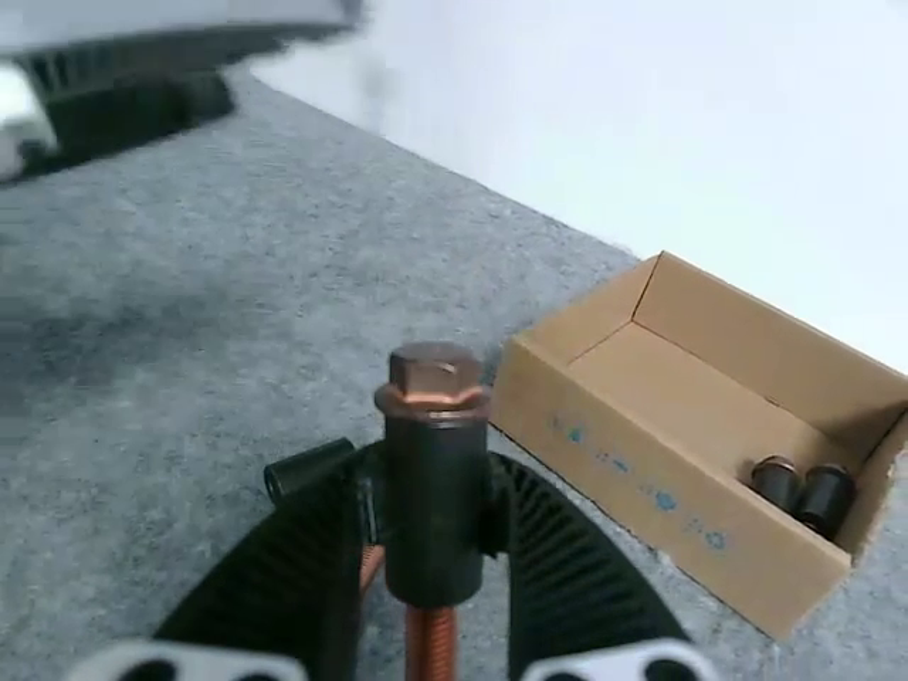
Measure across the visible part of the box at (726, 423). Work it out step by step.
True size ≈ 15.4 cm
Edges: (569, 305), (873, 533)
Size in the image = √((873 - 569)² + (533 - 305)²) = 380 px
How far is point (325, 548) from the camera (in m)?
0.10
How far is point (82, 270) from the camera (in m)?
0.34
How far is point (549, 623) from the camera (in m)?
0.08
